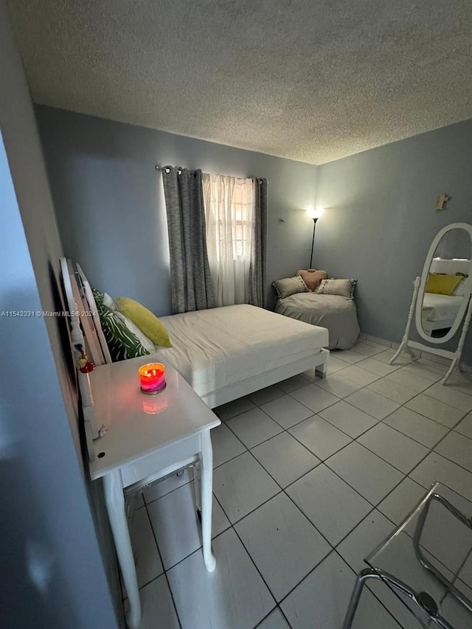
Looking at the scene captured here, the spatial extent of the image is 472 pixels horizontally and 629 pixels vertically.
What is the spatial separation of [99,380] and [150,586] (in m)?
0.86

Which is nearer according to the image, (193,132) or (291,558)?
(291,558)

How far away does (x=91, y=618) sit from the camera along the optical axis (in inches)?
26.2

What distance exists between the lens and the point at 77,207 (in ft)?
7.32

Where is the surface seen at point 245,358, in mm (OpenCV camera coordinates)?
(75, 335, 1808)

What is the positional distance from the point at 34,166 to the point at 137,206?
1533 mm

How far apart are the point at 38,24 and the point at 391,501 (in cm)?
309

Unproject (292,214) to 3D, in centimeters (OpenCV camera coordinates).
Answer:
(85, -150, 359)

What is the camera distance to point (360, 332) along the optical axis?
343 cm

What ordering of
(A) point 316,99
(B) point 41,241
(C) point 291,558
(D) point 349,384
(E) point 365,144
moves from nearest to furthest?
(B) point 41,241
(C) point 291,558
(A) point 316,99
(D) point 349,384
(E) point 365,144

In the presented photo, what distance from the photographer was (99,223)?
2.35 metres

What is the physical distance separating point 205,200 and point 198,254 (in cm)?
62

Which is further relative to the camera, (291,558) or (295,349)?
(295,349)

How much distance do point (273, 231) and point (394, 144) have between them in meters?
1.66

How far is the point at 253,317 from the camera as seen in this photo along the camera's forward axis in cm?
257

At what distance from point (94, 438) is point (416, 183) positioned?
143 inches

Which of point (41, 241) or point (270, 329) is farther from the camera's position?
point (270, 329)

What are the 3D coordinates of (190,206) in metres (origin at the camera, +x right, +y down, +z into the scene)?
(-0.51, -1.21, 2.67)

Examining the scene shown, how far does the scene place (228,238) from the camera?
2.99 meters

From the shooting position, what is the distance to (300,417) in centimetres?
190

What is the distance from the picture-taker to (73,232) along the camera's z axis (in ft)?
7.41

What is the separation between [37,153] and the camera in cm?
139

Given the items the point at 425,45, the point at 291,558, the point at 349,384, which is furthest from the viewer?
the point at 349,384
